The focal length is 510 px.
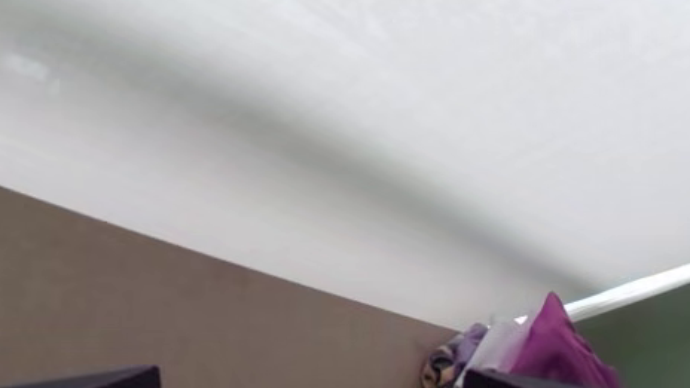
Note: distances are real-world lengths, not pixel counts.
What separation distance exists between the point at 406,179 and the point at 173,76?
28.5cm

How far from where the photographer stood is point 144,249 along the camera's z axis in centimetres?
43.8

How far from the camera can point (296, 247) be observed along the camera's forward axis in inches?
22.62

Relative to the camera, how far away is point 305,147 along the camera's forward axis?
508mm

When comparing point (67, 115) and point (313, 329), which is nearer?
point (67, 115)

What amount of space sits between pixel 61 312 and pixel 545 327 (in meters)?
0.54

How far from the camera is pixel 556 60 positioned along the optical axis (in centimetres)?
41.6

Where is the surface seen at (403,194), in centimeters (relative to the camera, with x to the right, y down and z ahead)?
(6.9, -0.1, 60.2)

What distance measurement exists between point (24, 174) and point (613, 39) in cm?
52.6

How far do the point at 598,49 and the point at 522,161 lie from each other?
0.18m

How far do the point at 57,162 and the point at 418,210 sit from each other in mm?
417

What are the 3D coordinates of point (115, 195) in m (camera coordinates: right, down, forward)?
(-0.214, -0.002, 0.447)

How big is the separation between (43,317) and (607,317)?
1.17 m

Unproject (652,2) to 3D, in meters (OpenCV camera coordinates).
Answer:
(0.252, -0.164, 0.346)

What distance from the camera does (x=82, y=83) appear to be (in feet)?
1.26

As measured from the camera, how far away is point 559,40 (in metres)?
0.39

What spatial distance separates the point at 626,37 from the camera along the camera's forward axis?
0.39 metres

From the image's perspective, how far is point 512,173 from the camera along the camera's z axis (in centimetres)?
57.6

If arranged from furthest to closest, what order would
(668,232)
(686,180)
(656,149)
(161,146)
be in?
(668,232)
(686,180)
(656,149)
(161,146)

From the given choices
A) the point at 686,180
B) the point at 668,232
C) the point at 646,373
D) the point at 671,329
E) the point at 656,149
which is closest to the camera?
the point at 656,149

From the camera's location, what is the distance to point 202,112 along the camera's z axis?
0.44 m

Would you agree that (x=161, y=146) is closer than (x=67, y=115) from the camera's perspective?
No
